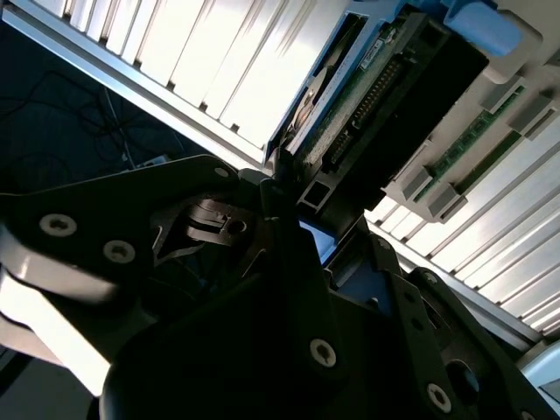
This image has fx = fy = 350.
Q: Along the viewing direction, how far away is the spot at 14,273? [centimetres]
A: Around 6.6 centimetres
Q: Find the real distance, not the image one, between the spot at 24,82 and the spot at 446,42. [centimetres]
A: Around 156.1 centimetres
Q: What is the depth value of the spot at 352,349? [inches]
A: Around 3.1 inches
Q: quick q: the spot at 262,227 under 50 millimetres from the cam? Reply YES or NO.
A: NO
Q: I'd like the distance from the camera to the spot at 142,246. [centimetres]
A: Around 7.4 centimetres
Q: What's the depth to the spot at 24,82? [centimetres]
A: Around 125.0 centimetres
